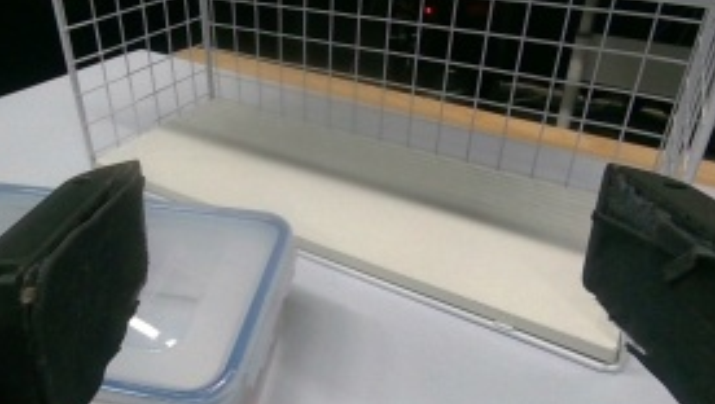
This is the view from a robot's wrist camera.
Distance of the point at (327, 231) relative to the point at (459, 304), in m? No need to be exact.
Looks like 0.10 m.

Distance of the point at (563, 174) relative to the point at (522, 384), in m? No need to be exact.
Looks like 0.22 m.

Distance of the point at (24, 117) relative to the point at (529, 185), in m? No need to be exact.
Looks like 0.48 m.

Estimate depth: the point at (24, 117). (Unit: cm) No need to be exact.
Depth: 53 cm.

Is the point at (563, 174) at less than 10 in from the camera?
no

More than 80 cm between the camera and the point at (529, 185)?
no

